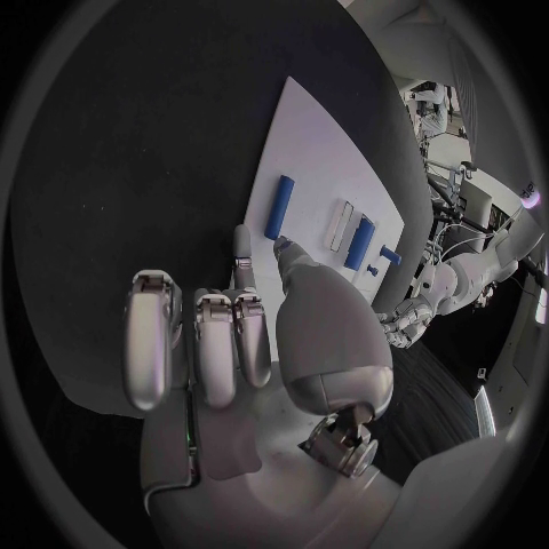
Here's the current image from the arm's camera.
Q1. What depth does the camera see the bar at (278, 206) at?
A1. 0.140 m

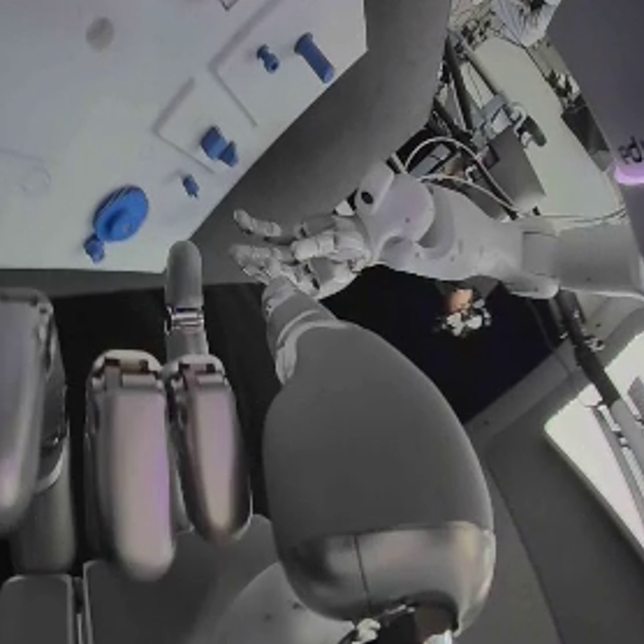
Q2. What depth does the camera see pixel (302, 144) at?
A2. 0.438 m

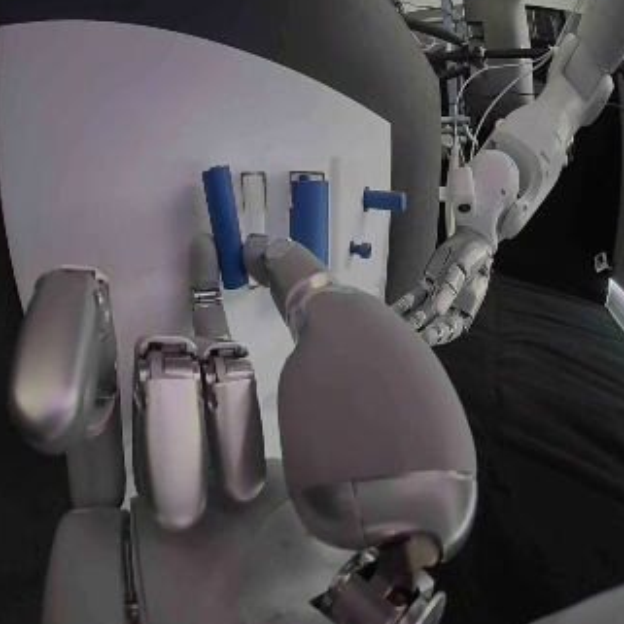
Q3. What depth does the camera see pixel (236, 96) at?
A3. 0.130 m

